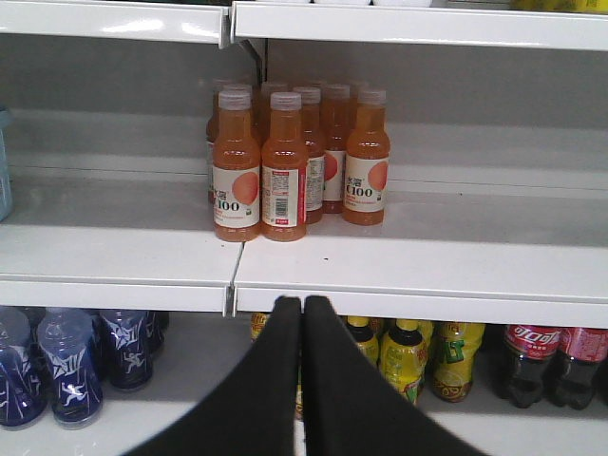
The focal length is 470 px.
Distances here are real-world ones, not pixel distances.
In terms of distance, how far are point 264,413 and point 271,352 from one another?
20mm

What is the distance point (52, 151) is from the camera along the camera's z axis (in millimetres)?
844

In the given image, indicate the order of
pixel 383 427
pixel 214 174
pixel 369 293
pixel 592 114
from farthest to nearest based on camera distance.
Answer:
1. pixel 592 114
2. pixel 214 174
3. pixel 369 293
4. pixel 383 427

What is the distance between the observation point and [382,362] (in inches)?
26.89

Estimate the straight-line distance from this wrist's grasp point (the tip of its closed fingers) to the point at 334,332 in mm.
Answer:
25

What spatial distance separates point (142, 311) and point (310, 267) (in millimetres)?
332

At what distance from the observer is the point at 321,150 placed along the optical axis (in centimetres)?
67.2

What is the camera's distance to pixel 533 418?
760mm

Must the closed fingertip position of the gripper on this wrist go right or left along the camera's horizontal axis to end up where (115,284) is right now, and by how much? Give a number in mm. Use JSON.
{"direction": "left", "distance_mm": 214}

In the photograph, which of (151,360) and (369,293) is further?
(151,360)

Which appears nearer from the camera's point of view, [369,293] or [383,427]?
[383,427]

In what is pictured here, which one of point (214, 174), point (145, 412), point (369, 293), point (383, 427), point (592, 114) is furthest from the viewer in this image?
point (592, 114)

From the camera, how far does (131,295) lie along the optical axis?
54.7 cm

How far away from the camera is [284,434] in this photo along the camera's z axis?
0.063m

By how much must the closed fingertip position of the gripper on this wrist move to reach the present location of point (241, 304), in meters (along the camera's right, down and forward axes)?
(-0.071, 0.077, 0.431)

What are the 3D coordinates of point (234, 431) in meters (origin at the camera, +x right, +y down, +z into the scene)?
(-0.009, 0.029, 0.063)

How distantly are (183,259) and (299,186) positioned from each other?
177 mm

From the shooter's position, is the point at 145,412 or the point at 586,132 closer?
the point at 145,412

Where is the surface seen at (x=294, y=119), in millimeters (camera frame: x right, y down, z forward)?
(-9, -121, 604)

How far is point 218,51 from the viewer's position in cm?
77.8

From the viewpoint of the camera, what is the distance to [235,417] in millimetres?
67

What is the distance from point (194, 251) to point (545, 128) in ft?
2.046

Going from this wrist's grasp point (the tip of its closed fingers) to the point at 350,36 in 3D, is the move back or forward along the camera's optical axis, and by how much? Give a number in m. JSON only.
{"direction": "forward", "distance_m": 0.307}

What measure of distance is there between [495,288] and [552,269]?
107 mm

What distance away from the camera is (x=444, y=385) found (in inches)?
30.38

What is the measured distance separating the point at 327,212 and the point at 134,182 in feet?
1.169

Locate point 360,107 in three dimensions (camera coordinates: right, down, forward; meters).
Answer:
(0.083, -0.149, 0.665)
